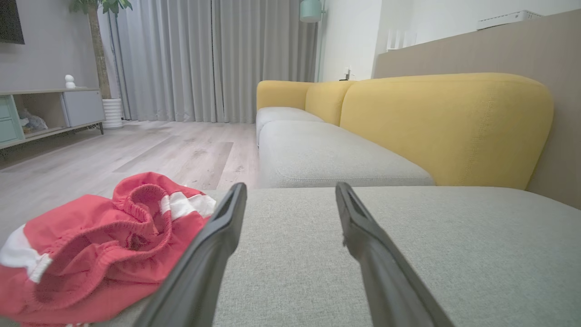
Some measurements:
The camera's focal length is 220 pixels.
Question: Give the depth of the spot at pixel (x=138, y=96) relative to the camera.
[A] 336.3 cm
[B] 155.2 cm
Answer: A

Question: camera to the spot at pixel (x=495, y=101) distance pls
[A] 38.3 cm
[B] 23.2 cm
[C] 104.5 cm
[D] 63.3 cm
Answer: D

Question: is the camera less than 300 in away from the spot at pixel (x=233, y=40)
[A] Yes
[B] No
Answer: A

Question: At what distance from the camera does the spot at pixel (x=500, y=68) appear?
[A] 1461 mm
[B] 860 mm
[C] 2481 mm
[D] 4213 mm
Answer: B

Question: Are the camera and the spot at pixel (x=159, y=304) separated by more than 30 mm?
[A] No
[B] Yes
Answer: B

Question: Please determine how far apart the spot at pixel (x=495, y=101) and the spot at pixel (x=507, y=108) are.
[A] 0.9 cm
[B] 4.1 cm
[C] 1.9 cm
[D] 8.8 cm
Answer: B

